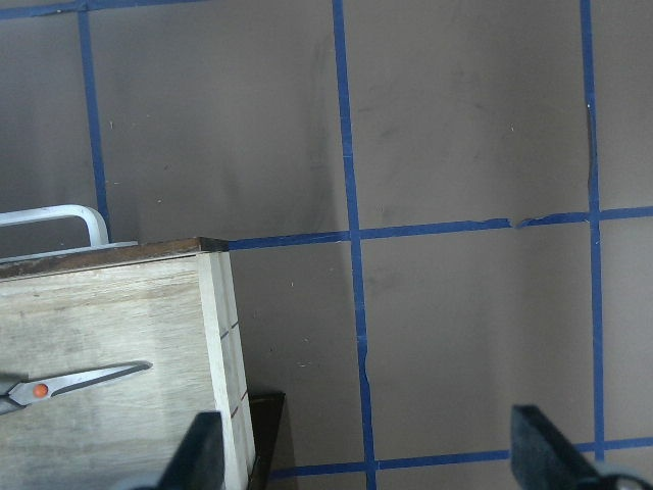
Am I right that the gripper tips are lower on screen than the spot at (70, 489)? No.
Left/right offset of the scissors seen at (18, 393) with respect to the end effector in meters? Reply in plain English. 0.242 metres to the left to line up with the scissors seen at (18, 393).
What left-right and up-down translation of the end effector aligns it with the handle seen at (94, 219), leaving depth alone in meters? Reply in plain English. You'd go 0.170 metres to the left and 0.059 metres up.
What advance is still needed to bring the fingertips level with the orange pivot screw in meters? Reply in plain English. Around 0.179 metres to go.
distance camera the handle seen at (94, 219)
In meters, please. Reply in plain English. Approximately 0.317 metres.
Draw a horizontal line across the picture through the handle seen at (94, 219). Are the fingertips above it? No.
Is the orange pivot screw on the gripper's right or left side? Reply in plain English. The answer is left.
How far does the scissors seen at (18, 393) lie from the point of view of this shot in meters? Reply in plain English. 0.348 metres or so.
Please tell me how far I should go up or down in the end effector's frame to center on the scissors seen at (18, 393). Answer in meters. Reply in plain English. For the arm to point straight at the scissors seen at (18, 393), its up/down shift in the gripper's own frame is 0.070 metres down.
